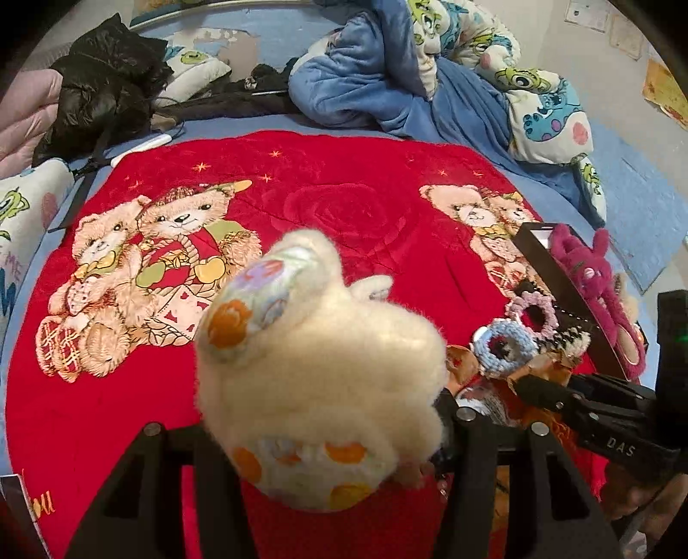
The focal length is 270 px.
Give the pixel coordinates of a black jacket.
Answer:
[108,82]

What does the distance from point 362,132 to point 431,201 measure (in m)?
0.357

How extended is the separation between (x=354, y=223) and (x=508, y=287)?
8.29 inches

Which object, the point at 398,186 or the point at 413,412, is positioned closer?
the point at 413,412

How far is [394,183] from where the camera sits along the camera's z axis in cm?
40.5

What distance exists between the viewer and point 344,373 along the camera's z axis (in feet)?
0.210

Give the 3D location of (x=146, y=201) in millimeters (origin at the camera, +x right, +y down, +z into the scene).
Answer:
(-286, -133, 283)

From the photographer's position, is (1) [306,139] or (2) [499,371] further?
(1) [306,139]

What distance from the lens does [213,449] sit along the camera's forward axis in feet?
0.207

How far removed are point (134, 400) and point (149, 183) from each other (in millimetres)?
347

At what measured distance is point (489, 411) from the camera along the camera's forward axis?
180 mm

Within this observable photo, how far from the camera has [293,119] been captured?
2.049 feet

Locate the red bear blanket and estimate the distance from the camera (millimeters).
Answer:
(344, 215), 325 millimeters

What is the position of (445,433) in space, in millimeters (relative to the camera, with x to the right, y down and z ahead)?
(33, 46, 73)

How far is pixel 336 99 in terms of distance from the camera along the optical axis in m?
0.515

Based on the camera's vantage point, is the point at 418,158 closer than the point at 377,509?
No

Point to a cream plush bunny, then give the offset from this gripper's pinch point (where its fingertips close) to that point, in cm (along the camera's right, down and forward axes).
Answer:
[318,370], offset (-0.6, -1.5, -6.7)

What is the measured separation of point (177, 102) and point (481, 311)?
1.021 metres

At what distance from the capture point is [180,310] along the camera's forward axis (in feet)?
0.653

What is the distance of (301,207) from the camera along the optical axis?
0.324 metres
